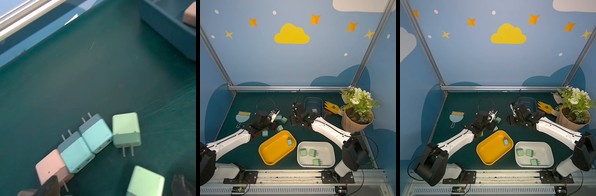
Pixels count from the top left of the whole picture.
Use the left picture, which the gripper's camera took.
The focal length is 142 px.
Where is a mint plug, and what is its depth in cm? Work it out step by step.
Pixel: (145, 186)
Opposite edges: (128, 186), (162, 195)
Size in pixels = √((162 − 128)² + (195 − 186)²) = 35 px
Actual size ≈ 4.1 cm
Depth = focal length × actual size ÷ size in pixels = 142 × 4.1 ÷ 35 = 16.6 cm
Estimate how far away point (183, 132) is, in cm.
21.5
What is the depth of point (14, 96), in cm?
30.7
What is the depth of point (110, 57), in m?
0.31
